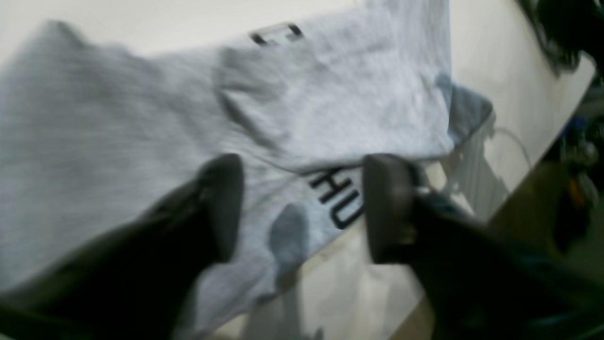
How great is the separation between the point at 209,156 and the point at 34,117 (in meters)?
0.08

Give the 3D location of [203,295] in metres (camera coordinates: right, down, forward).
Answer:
(-0.058, 0.068, 0.142)

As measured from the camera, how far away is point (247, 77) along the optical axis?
142 mm

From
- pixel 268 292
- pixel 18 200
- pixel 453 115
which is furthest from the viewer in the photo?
pixel 453 115

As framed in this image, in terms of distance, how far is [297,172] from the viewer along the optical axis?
16.8cm

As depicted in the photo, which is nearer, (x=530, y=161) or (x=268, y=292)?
(x=268, y=292)

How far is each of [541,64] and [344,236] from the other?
41.9cm

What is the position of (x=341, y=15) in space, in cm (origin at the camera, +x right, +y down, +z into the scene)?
(2.4, -10.8, 17.5)

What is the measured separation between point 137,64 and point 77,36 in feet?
0.11

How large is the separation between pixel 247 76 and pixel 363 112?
0.09 meters

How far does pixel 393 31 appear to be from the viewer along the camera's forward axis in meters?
0.20

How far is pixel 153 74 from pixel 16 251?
10.1 cm

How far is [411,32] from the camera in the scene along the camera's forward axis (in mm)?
213

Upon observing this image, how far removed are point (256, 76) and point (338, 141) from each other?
68 mm

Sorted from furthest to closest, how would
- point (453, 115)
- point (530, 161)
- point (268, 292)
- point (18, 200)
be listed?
point (530, 161) → point (453, 115) → point (268, 292) → point (18, 200)

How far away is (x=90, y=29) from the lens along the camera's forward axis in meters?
0.13

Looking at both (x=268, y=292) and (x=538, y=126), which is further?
(x=538, y=126)

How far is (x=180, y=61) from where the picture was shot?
133mm

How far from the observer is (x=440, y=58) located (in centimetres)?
22.9

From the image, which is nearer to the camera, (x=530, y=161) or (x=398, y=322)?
(x=398, y=322)

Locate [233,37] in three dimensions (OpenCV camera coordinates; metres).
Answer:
(-0.045, -0.084, 0.158)

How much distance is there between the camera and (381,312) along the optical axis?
20.3 cm

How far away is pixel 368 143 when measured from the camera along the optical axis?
0.618ft
